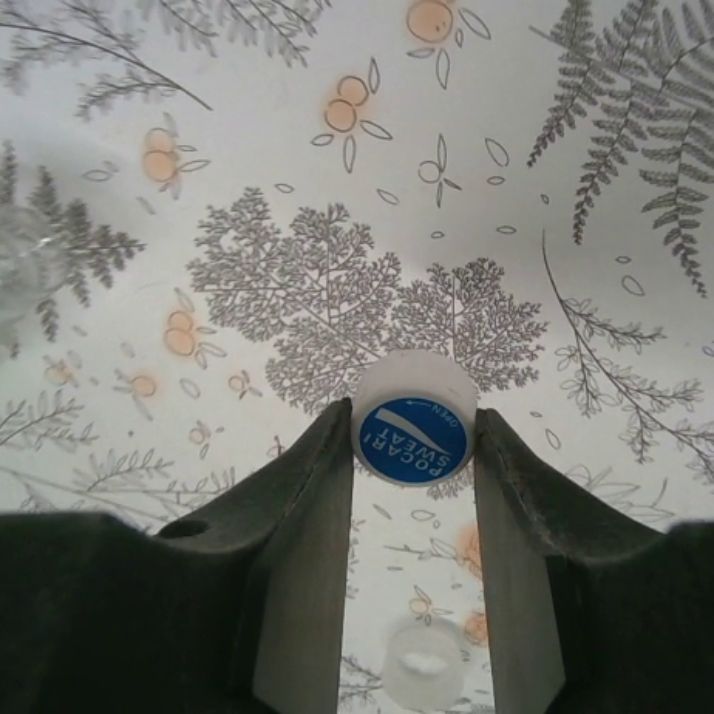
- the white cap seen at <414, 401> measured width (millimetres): 27
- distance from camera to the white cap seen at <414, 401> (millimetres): 131
